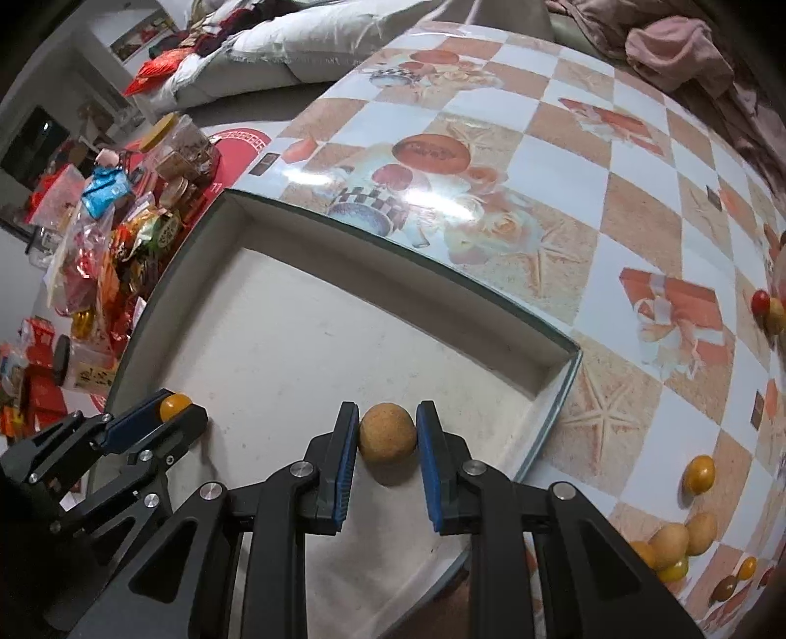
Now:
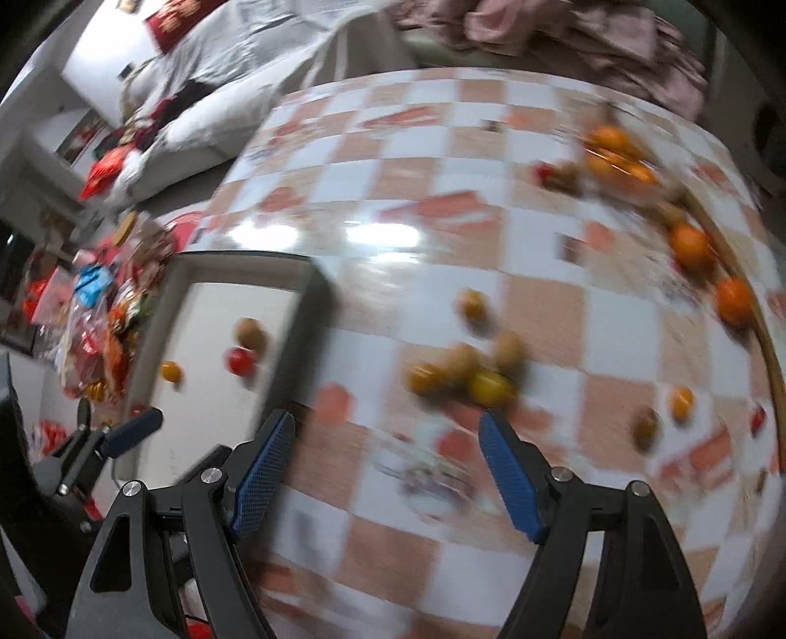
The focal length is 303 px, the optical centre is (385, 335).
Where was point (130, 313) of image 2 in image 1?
[140, 239]
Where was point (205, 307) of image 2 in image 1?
[258, 308]
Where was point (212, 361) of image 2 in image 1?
[266, 430]
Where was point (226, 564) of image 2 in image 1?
on the gripper
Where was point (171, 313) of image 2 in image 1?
[190, 290]
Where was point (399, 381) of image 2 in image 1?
hidden
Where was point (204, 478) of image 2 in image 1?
on the gripper
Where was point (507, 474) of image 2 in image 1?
on the gripper
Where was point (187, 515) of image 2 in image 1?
on the gripper
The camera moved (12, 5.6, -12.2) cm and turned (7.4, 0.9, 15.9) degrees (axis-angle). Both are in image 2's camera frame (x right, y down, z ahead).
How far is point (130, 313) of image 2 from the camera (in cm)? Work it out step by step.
Same point in image 1: (140, 239)
Lens distortion: too large to triangulate
Depth ≈ 51.5 cm
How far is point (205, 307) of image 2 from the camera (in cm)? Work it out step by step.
Same point in image 1: (258, 308)
Lens distortion: too large to triangulate
Depth ≈ 28.2 cm
